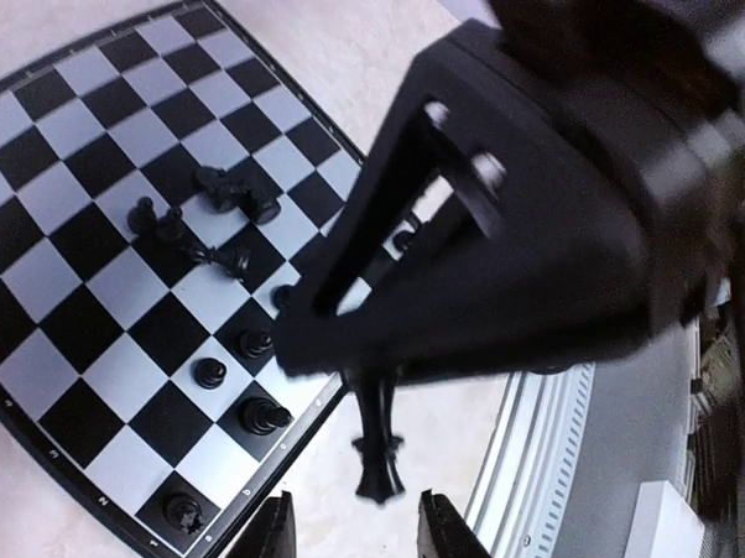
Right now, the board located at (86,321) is 16.1 cm from the gripper tips.
